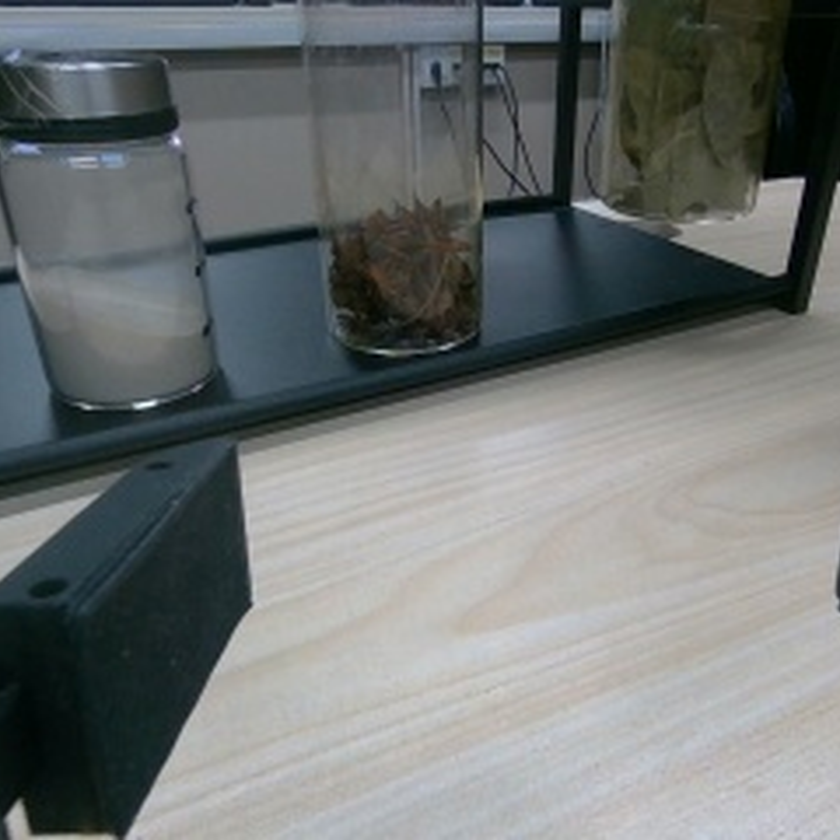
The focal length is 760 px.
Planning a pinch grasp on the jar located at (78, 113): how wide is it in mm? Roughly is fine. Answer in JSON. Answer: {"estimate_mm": 55}
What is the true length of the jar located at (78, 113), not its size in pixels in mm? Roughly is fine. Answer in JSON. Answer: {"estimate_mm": 107}
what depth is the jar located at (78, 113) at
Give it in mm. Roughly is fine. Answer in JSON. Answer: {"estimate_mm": 213}
